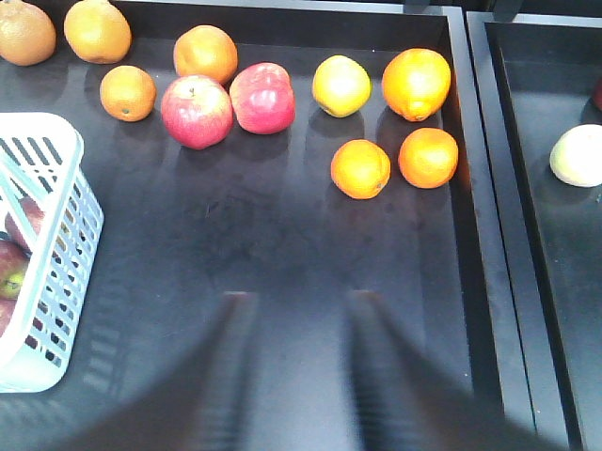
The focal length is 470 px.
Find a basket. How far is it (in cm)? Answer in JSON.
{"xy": [40, 145], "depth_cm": 50.2}
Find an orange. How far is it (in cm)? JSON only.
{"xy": [427, 160], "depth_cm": 56.6}
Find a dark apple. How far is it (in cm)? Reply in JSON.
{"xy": [261, 94], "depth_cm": 60.1}
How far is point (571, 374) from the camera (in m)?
0.468
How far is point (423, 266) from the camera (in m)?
0.554
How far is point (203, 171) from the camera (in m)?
0.632
